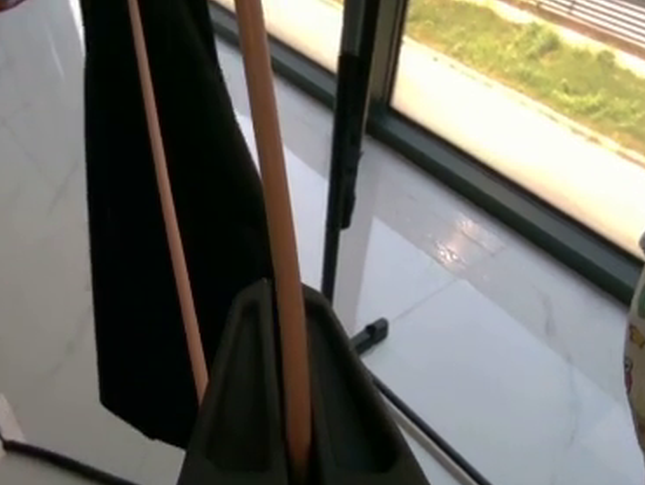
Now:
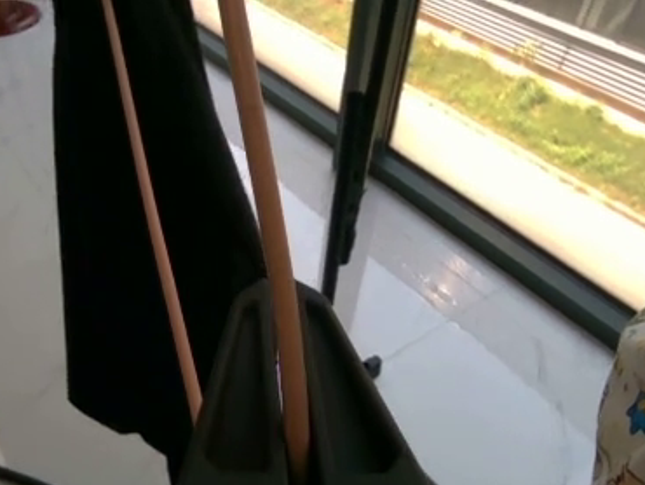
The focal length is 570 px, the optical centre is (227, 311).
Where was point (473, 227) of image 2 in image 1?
[479, 184]
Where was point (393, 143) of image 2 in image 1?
[394, 102]
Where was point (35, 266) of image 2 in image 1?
[42, 244]
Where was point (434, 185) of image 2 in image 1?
[439, 143]
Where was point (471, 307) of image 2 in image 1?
[478, 265]
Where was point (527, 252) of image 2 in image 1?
[534, 206]
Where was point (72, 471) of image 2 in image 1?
[90, 444]
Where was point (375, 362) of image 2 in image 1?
[382, 324]
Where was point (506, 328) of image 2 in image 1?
[514, 285]
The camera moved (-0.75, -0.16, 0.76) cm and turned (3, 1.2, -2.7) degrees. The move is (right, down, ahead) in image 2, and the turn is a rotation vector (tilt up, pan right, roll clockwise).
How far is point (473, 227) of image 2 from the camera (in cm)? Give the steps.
Same point in image 1: (479, 184)
Lens distortion: small
Without the rotation = (479, 184) rotated by (-3, -1.2, 2.7) degrees = (467, 227)
Shift in x = 467 − 473 = -6 px, too small to triangulate
Depth by eye ≈ 118.3 cm
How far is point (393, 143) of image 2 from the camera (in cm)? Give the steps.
Same point in image 1: (394, 102)
Lens distortion: small
Without the rotation = (394, 102) rotated by (-3, -1.2, 2.7) degrees = (387, 144)
Shift in x = 387 − 393 = -6 px, too small to triangulate
Depth by eye ≈ 136.5 cm
